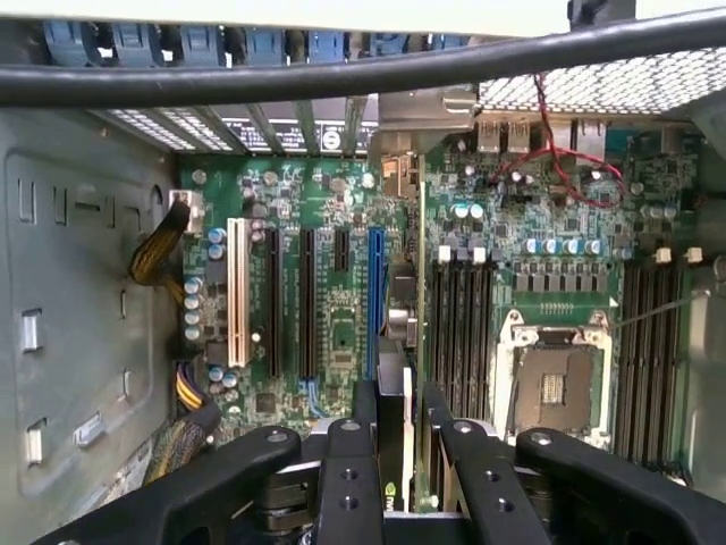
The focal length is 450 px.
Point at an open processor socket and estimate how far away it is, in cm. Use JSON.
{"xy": [553, 386], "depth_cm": 28.6}
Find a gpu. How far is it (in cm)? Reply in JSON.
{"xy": [393, 454], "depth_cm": 13.5}
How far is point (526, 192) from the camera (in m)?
0.277
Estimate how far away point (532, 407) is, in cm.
28.5
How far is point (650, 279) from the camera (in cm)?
28.3
